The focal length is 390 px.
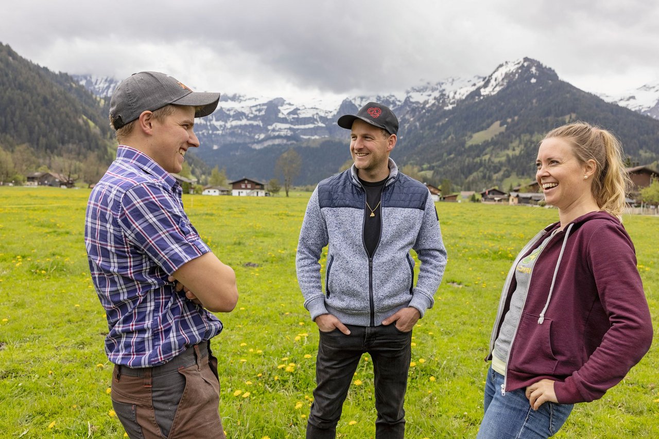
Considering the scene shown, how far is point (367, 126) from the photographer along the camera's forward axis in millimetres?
4027

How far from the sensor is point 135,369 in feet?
8.10

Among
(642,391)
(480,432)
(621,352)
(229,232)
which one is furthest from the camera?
(229,232)

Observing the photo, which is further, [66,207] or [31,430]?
[66,207]

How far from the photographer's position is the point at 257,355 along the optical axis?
6.88 metres

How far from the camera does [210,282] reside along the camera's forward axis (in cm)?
231

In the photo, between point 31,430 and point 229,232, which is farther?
point 229,232

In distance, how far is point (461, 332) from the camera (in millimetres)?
8586

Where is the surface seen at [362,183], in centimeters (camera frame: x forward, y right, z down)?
(414, 35, -38)

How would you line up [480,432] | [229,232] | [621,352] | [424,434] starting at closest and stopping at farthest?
[621,352] < [480,432] < [424,434] < [229,232]

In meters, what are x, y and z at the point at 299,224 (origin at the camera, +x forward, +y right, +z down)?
(27.05, -2.06, 0.38)

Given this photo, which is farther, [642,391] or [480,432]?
[642,391]

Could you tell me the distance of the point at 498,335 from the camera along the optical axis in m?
3.11

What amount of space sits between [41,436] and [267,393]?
2708mm

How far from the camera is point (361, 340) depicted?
3.86m

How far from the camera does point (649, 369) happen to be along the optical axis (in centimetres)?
681

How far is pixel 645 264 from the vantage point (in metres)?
16.1

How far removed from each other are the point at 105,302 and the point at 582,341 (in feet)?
9.88

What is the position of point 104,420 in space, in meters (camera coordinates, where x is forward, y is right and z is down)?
(4.88, -2.81, 2.52)

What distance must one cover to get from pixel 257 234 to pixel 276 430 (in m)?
16.8

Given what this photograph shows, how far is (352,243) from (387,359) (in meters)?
1.25

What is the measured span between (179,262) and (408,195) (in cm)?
254

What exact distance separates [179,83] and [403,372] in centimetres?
341
